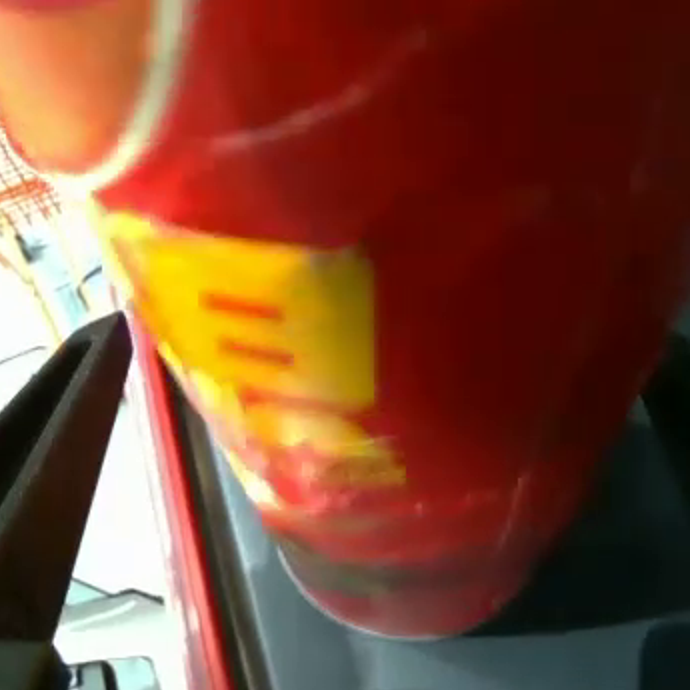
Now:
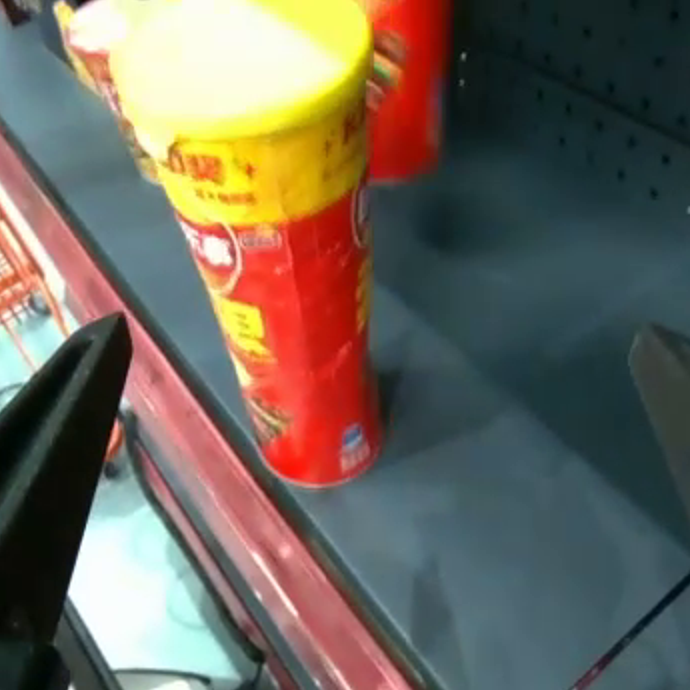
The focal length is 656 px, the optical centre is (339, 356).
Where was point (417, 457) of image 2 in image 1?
[571, 642]
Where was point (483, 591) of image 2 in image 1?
out of view
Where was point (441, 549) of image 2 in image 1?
out of view
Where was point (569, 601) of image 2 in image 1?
out of view
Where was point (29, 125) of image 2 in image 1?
out of view
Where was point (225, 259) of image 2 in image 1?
moved
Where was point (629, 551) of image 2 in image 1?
out of view
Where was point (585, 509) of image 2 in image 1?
out of view
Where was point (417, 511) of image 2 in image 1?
out of view
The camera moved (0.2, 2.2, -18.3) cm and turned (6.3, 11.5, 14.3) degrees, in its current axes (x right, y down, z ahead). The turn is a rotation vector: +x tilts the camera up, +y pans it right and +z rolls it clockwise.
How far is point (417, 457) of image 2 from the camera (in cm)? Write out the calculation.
In image 1: (571, 642)
Lens distortion: small
Corrected for the turn = (571, 642) rotated by (-6.3, -11.5, -14.3) degrees = (510, 660)
Disparity in y = 660 - 457 = 203 px
Pixels from centre = 660 - 356 = 304 px
Depth = (focal length * move down - pixels from centre * move ahead) / disparity = (656 * 2.2 - 304 * (-18.3)) / 203 = (1443.2 - (-5563.2)) / 203 = 7006.4 / 203 = 34.5 cm
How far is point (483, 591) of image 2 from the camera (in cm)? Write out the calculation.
In image 1: out of view, so can't triangulate
Estimated depth ≈ 30.7 cm
